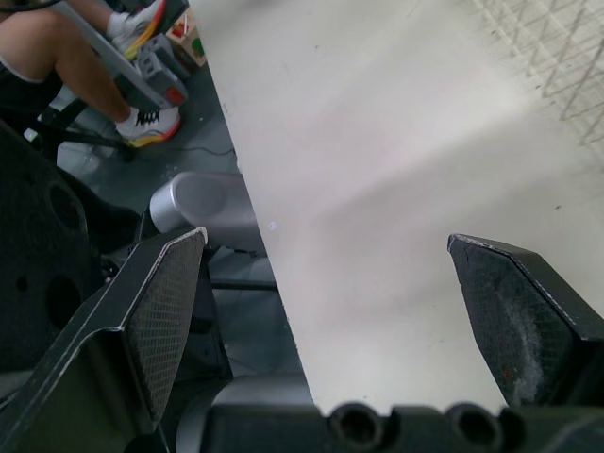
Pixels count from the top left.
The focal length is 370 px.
**Question:** Tell me if the surface at x=445, y=391 is farther away than the surface at x=542, y=108.
(A) Yes
(B) No
**Answer:** (B) No

**Question:** Need depth of the surface at x=339, y=300 from the camera.
(A) 111 millimeters
(B) 173 millimeters
(C) 71 millimeters
**Answer:** (B) 173 millimeters

**Question:** I'd like the distance from the camera to the surface at x=331, y=346.
(A) 118 millimeters
(B) 167 millimeters
(C) 84 millimeters
(D) 235 millimeters
**Answer:** (B) 167 millimeters

**Question:** Work out whether the surface at x=164, y=289 or the surface at x=418, y=312 is the more distant one.
(A) the surface at x=418, y=312
(B) the surface at x=164, y=289
**Answer:** (A) the surface at x=418, y=312

**Question:** I'd like to know the distance between the surface at x=418, y=312 and the surface at x=330, y=341.
(A) 82 millimeters
(B) 41 millimeters
**Answer:** (B) 41 millimeters

